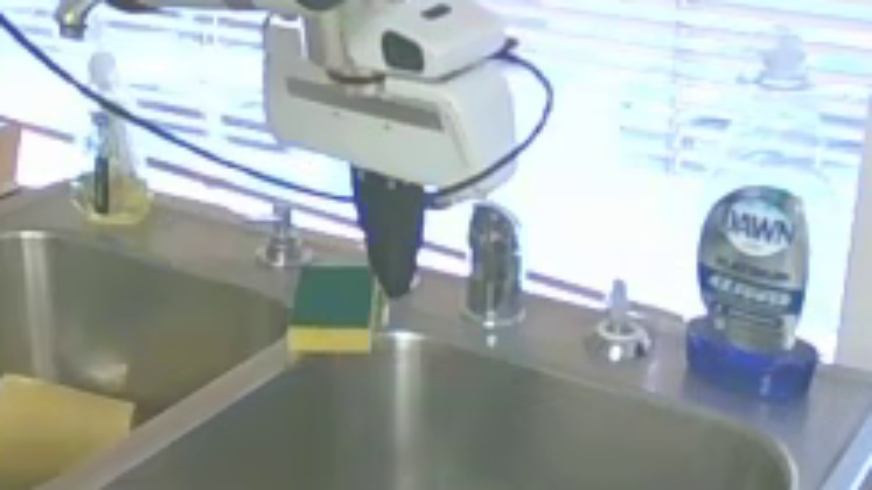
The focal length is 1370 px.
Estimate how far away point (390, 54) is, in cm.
80.0
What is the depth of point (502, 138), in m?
0.815
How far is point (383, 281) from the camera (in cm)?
93.2
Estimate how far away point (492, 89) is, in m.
0.806
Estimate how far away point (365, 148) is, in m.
0.876
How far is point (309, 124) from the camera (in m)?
0.910
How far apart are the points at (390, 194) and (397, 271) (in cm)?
5.7
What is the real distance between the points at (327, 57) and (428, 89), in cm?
7.1
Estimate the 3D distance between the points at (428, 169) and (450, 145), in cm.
2.8
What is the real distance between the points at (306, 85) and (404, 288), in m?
0.151
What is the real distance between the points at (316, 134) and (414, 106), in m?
0.100
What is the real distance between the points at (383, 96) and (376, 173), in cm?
6.1
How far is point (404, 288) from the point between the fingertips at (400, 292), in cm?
1.0
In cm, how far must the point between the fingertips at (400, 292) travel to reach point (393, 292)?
1.4
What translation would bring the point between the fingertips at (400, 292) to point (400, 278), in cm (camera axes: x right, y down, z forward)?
-0.1, -0.9, -1.8
